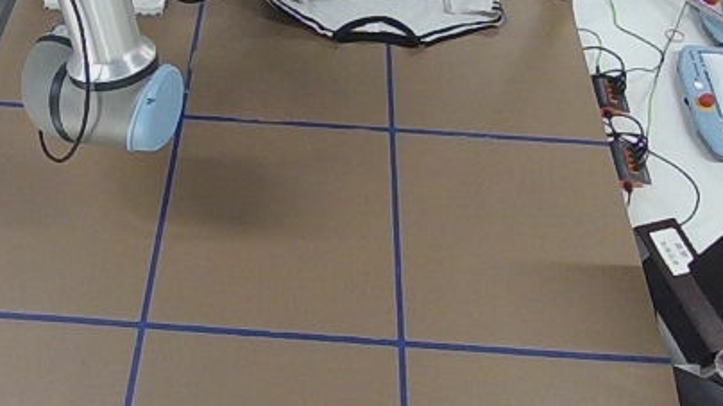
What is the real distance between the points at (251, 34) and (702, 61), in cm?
98.6
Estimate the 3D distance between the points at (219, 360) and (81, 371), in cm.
20.5
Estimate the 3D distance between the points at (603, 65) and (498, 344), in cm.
76.0
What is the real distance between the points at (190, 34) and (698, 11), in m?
1.183
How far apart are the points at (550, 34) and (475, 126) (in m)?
0.311
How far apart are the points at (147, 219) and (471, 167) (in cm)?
58.2
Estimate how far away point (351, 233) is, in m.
1.116
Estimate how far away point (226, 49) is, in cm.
135.4
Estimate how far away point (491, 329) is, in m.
1.020
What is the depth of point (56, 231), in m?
1.117
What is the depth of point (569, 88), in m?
1.299
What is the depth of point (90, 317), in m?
1.030
